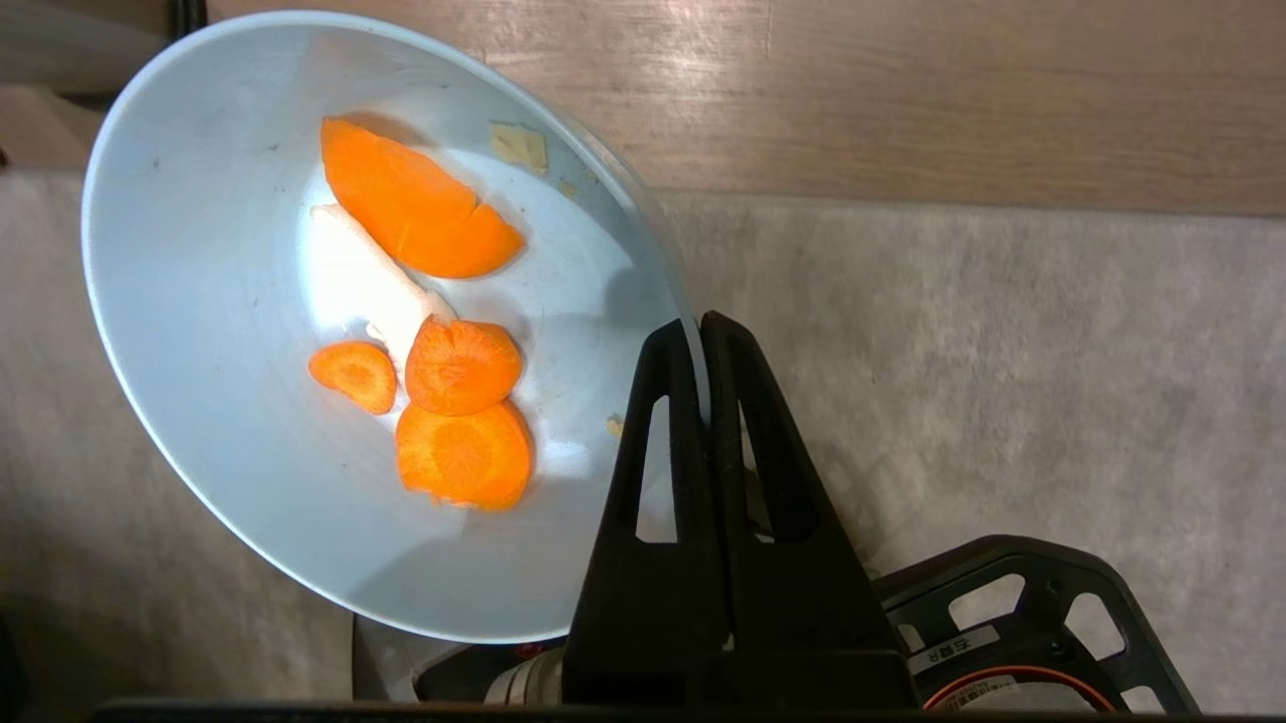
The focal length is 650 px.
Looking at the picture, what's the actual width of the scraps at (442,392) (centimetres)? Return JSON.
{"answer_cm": 2.5}

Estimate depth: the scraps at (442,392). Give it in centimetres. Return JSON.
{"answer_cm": 14.3}

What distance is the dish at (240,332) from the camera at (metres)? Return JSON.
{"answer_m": 0.143}

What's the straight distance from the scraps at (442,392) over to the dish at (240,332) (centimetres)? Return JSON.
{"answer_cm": 4.7}

